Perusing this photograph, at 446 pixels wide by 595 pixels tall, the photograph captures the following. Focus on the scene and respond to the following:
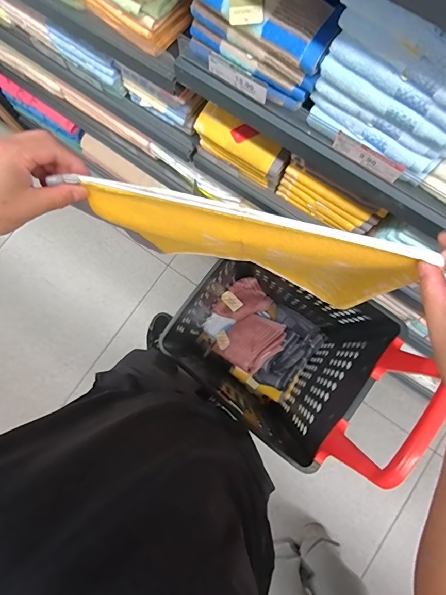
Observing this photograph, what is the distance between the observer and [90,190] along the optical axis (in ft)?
1.24

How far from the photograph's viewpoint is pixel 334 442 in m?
0.78

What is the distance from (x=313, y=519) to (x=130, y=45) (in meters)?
1.63

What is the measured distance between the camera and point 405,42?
354 millimetres

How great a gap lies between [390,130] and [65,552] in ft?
1.74

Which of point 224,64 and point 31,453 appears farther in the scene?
point 224,64

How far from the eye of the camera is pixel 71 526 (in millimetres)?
244

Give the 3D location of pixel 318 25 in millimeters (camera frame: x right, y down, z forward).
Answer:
(117, -332, 446)

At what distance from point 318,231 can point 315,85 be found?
0.26 meters

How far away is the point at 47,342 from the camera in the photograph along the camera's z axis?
1645 millimetres

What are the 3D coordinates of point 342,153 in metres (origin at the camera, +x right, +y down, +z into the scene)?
(0.173, -0.209, 0.538)

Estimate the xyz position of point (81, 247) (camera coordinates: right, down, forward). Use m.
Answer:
(-0.619, -0.219, 1.650)

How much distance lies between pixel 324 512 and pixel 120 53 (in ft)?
5.36

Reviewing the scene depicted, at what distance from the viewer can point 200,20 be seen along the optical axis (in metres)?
0.51

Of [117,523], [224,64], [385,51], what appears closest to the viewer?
[117,523]

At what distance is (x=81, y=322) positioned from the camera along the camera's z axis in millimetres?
1638

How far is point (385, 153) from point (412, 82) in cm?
11.5

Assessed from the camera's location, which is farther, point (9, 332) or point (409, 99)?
point (9, 332)

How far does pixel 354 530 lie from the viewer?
145.7 centimetres

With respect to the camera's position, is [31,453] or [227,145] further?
[227,145]

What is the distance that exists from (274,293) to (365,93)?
92.7 centimetres

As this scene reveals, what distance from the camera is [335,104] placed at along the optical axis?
485mm

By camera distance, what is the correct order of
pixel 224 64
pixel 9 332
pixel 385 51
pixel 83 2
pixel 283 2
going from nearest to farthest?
1. pixel 385 51
2. pixel 283 2
3. pixel 224 64
4. pixel 83 2
5. pixel 9 332
